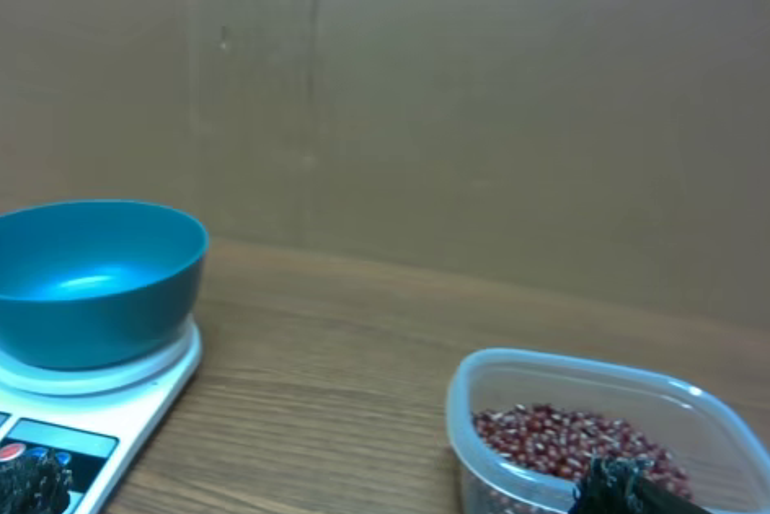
How far across, left or right, is the white scale located at (85, 415) from the jaws? (in millimetres) A rough figure will do. Leave out the unit. Count right as positive.
-150
Fingertips: closer than 840 millimeters to the blue bowl located at (70, 274)? Reply YES or NO.
YES.
